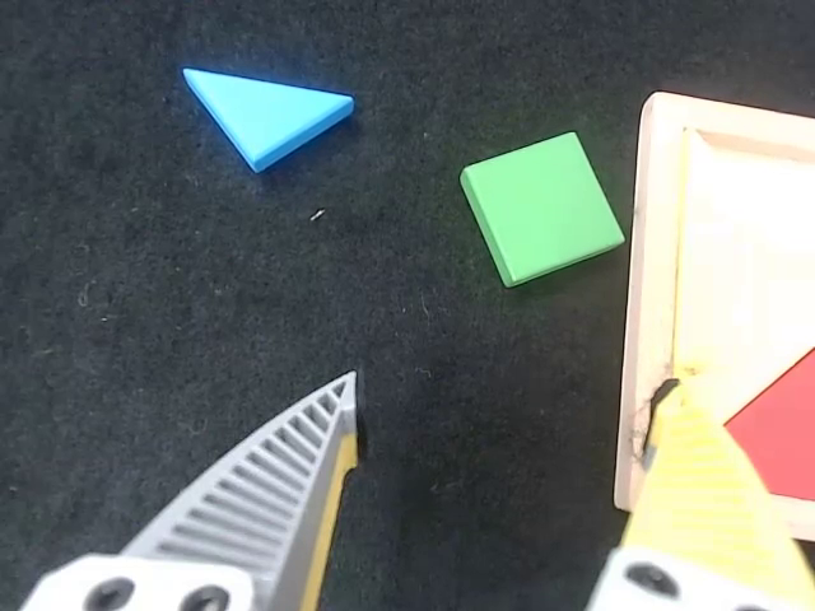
- For a 3 inches opening, is the green square narrow enough?
- Yes.
- The green square is how far from the camera? I need it in inches. No need to be exact. Tell me briefly.
- I'd estimate 6 inches.
